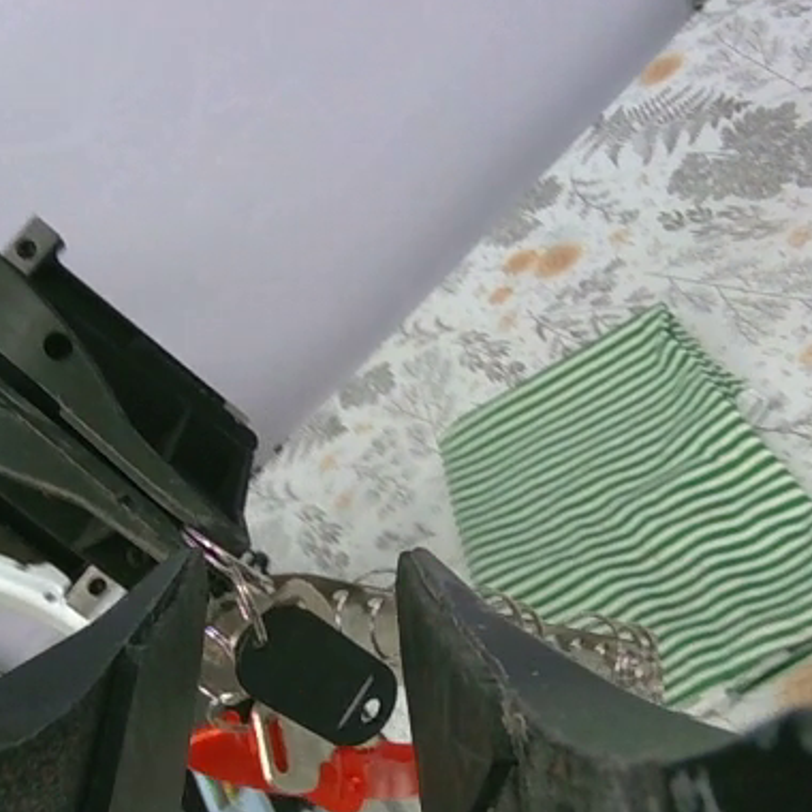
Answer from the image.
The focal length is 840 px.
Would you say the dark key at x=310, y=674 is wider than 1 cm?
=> Yes
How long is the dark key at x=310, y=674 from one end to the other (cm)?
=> 3.4 cm
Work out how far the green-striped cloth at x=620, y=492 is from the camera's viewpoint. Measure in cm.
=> 50.5 cm
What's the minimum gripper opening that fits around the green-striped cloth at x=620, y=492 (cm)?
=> 15.5 cm
